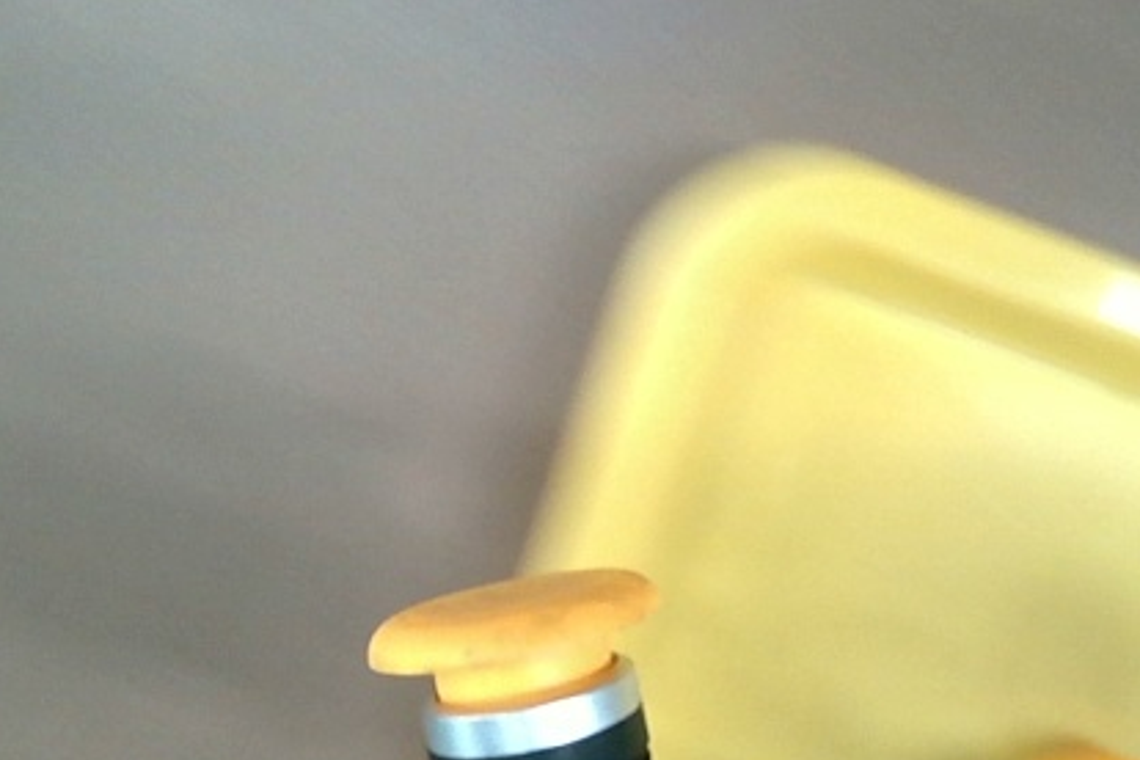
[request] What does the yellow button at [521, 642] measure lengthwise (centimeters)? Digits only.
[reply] 3.6
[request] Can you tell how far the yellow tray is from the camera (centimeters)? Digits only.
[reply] 25.2
